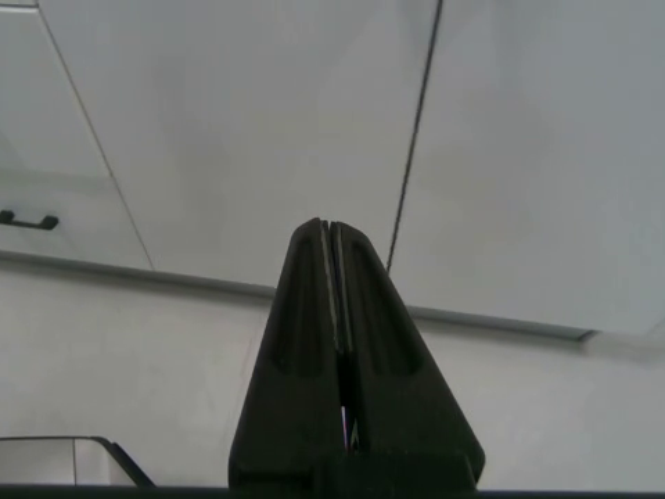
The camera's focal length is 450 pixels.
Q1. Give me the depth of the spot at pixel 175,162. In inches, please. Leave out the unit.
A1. 22.0

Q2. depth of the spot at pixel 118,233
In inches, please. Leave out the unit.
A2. 26.8

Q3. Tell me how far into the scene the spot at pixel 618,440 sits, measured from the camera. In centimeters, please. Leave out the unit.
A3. 72.2

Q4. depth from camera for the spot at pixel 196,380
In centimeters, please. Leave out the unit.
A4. 73.4

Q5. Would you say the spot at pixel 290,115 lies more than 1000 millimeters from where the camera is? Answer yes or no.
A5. No

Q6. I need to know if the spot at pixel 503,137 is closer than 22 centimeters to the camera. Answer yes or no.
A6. No

